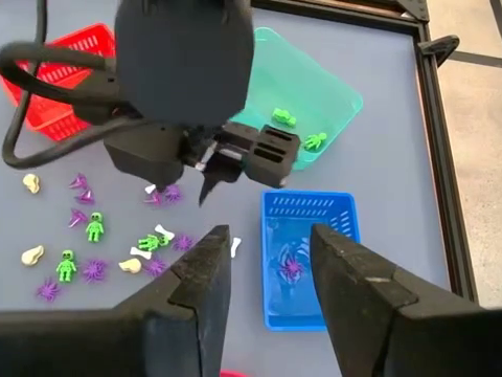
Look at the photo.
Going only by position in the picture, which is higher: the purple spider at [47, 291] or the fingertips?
the fingertips
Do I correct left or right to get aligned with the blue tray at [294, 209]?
right
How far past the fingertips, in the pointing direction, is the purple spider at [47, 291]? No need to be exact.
21 cm
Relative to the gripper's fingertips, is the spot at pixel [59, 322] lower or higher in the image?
lower
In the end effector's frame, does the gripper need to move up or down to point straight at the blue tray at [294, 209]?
down
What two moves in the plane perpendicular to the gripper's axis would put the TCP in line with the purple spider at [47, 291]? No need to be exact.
left: 22 cm, then down: 18 cm
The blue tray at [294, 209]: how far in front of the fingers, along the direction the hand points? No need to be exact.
30 cm
